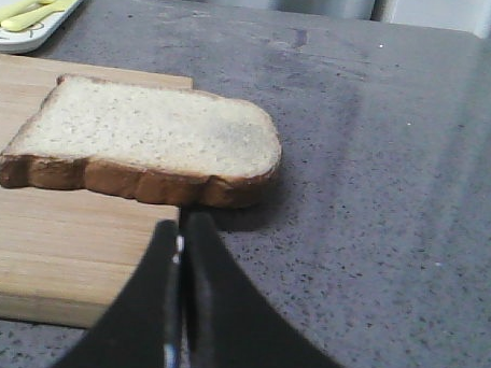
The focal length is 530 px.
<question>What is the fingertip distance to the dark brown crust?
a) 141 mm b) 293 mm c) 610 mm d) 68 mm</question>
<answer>a</answer>
